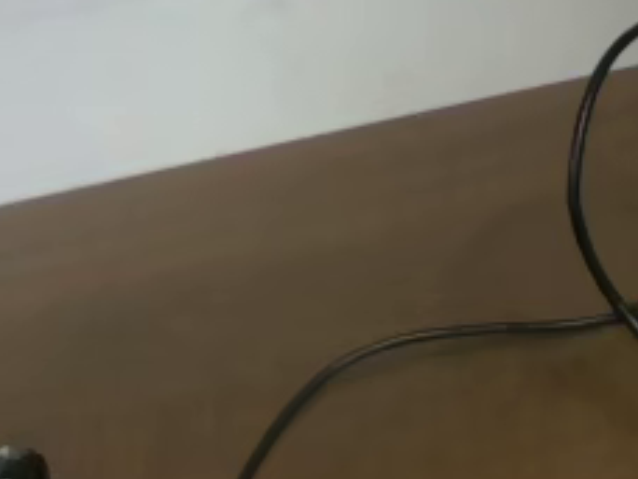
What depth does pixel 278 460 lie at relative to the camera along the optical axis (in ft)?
1.248

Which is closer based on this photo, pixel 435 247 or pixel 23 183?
pixel 435 247

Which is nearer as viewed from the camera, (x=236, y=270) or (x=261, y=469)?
(x=261, y=469)

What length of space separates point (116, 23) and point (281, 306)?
0.816 ft

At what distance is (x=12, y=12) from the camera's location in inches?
24.29

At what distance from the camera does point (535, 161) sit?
1.746ft

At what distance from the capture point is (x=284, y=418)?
1.308 feet

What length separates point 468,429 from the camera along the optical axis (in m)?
0.361

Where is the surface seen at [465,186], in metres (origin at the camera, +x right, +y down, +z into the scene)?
(0.087, -0.031, 0.529)

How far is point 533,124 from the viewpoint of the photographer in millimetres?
574

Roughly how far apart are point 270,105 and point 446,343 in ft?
0.921

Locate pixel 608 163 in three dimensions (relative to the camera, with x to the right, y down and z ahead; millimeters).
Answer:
(167, -43, 505)

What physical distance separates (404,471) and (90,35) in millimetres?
391

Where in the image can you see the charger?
[575,214]

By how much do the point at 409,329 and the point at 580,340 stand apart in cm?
8.3

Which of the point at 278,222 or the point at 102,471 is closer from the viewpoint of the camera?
the point at 102,471

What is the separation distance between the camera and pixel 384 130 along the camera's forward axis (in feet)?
2.056

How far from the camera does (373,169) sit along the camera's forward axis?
58.1 cm
